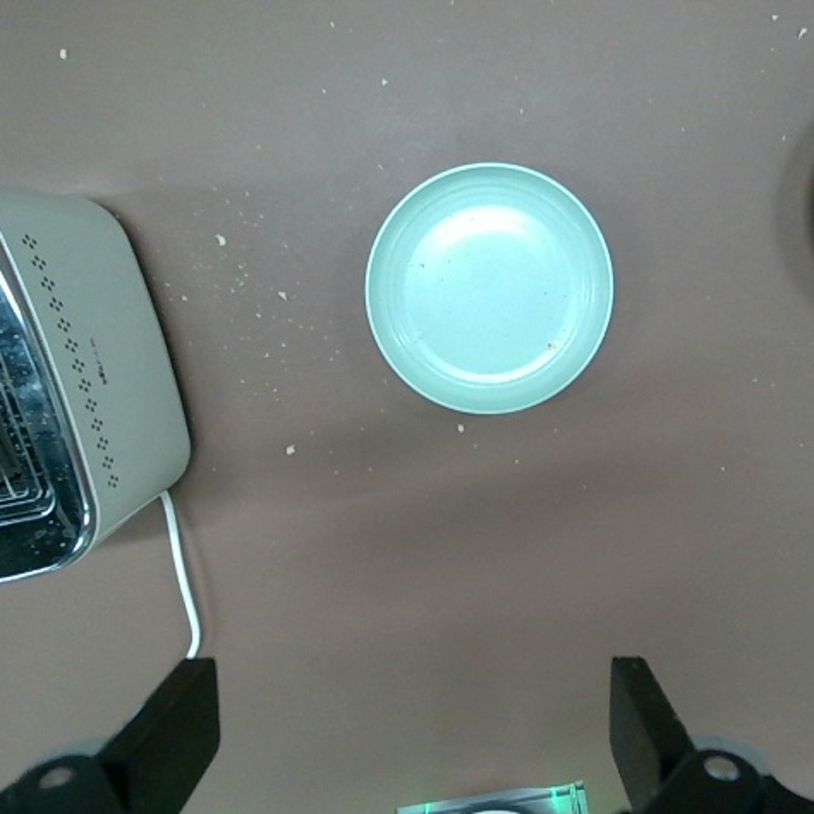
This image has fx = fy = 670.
1. how far do I still have to push forward to be even with the toaster
That'd be 23.6cm.
2. What translation of the gripper, in its own frame, lands the fingertips on the plate seen at <490, 275>?
Go 3.5cm to the right, 14.6cm up and 39.7cm forward.
3. Which way should you move, and how far in each direction, so you point directly at the toaster?
Go 23.7cm to the left and 4.1cm up.
